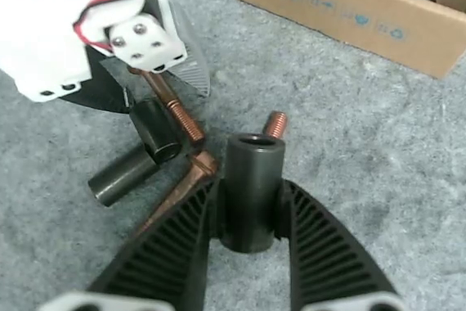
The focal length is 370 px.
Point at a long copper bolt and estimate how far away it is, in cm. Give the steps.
Location: (275, 128)
Edges: (267, 120), (285, 128)
Size in the image = √((285 − 267)² + (128 − 120)²) = 20 px
Actual size ≈ 1.2 cm
Distance from the camera = focal length × actual size / size in the image = 370 × 1.2 / 20 = 22.2 cm
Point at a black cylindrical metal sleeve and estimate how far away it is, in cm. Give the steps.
Location: (133, 167)
Edges: (113, 162), (132, 188)
Size in the image = √((132 − 113)² + (188 − 162)²) = 32 px
Actual size ≈ 1.8 cm
Distance from the camera = focal length × actual size / size in the image = 370 × 1.8 / 32 = 20.8 cm
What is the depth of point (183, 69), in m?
0.187
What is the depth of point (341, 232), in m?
0.096
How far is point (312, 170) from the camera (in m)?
0.206
